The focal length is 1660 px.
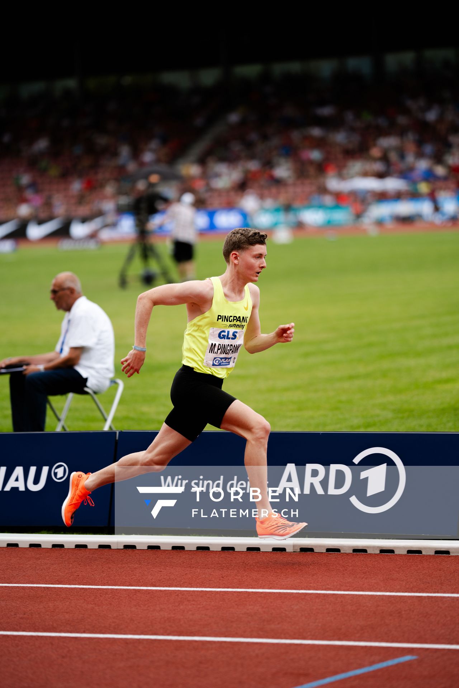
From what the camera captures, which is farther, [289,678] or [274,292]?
[274,292]

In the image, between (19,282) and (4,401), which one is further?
(19,282)

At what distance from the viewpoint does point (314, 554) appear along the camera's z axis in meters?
12.0

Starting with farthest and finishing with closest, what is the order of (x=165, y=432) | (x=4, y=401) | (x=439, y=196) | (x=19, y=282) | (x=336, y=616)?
(x=439, y=196)
(x=19, y=282)
(x=4, y=401)
(x=165, y=432)
(x=336, y=616)

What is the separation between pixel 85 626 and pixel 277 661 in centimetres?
147

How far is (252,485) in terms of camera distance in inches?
454

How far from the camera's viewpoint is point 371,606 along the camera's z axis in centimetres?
979

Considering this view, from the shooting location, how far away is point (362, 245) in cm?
5781

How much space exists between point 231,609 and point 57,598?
1.17 metres

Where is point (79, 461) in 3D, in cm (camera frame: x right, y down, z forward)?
(-119, 94, 1323)

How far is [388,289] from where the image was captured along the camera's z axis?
36844 millimetres

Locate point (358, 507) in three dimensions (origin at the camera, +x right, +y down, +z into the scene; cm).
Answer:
(96, 121, 1237)

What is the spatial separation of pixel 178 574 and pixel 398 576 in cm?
146

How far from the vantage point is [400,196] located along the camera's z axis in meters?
75.9

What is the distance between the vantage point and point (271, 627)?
918cm

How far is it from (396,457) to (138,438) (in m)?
2.10

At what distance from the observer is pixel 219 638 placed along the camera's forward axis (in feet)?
29.2

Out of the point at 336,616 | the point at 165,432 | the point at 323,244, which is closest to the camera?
the point at 336,616

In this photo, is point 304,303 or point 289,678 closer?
point 289,678

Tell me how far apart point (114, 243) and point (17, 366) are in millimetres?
61597

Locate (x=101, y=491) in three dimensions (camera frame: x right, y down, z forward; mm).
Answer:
(-1009, 1167, 13133)

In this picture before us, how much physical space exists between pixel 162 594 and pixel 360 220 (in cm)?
6535

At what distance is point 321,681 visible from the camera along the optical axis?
25.6 feet
